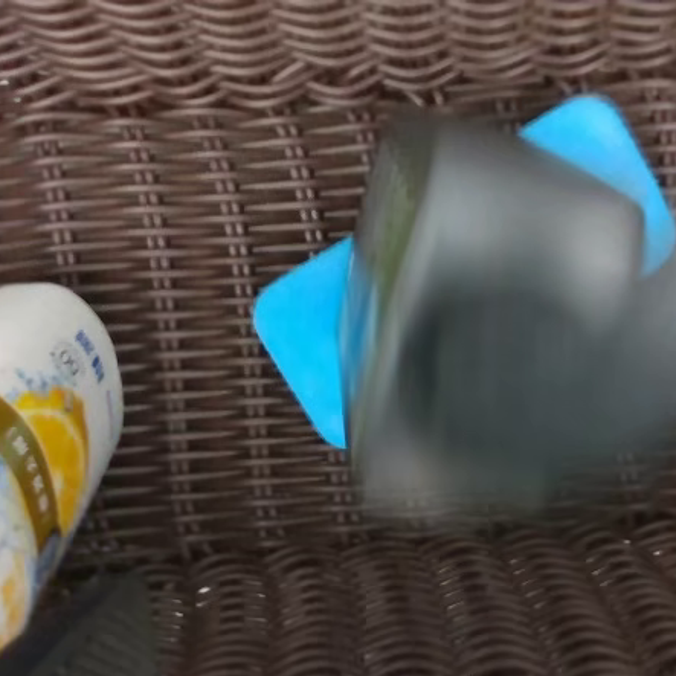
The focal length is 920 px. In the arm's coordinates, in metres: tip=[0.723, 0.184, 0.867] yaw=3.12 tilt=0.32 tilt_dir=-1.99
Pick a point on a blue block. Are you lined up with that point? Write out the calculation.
Blue block: pixel (299, 345)
Spot straight below the gripper: (365, 413)
Gap right in the picture ≈ -0.019 m
Gap up in the picture ≈ 0.023 m
Picture right, in the arm's axes = (cos(yaw), sin(yaw)) = (cos(3.12), sin(3.12)) = (-1.000, 0.022)
Picture up, in the arm's axes = (-sin(yaw), cos(yaw)) = (-0.022, -1.000)
Move = gap right * picture right + gap up * picture up = -0.019 * (-1.000, 0.022) + 0.023 * (-0.022, -1.000) = (0.018, -0.023) m
Goal = tip + move = (0.723, 0.184) + (0.018, -0.023) = (0.741, 0.161) m
Length of the move = sqrt(0.018^2 + (-0.023)^2) = 0.029 m
Lined up (within 0.02 m)? 0.029 >= 0.02, so no
